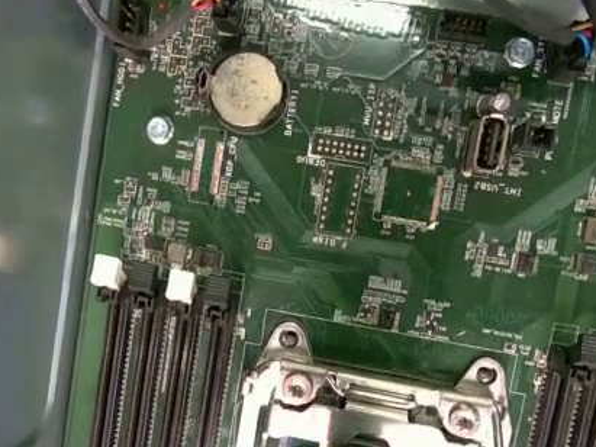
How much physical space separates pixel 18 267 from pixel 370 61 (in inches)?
4.17

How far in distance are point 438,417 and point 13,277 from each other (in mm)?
115

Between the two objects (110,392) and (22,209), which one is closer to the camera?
(22,209)

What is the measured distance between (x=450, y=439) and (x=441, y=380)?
1.6 centimetres

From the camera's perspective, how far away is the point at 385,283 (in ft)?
0.53

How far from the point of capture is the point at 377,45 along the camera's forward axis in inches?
6.29

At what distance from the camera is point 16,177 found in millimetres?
131

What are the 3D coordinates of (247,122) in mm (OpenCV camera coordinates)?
(-14, -27, 157)

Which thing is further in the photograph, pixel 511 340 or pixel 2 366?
pixel 511 340

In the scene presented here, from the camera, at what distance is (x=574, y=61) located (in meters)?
0.14

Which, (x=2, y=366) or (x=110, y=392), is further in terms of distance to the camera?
(x=110, y=392)

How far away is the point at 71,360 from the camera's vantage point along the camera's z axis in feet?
0.55

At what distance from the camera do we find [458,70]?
6.22 inches

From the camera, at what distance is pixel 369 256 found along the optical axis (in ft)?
0.53

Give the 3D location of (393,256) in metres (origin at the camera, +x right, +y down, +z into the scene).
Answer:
(0.027, 0.009, 0.160)

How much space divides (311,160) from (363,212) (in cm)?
2.1

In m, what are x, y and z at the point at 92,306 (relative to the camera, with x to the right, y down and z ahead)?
(-0.060, 0.024, 0.166)

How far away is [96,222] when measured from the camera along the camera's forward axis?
167 millimetres

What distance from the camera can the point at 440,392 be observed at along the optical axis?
0.15 meters

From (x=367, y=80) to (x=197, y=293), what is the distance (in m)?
0.07

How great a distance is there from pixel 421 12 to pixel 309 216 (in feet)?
0.21
